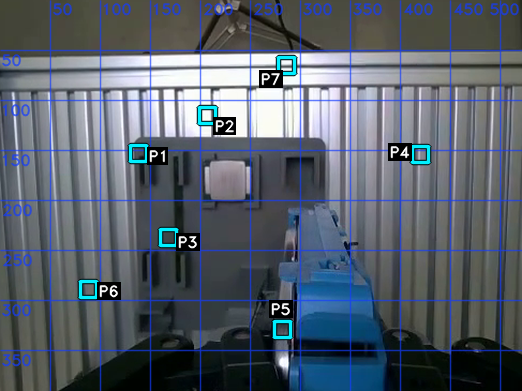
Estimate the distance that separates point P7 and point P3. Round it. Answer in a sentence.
I'd say 22cm.
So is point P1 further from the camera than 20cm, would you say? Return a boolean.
True
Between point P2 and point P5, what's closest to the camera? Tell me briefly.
Point P5.
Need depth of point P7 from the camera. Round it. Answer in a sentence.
I'd say 45cm.
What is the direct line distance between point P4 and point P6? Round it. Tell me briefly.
Around 40cm.
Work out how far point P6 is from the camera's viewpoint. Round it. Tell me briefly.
Around 49cm.
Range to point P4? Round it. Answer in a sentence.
I'd say 45cm.
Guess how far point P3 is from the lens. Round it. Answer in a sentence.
It's 47cm away.
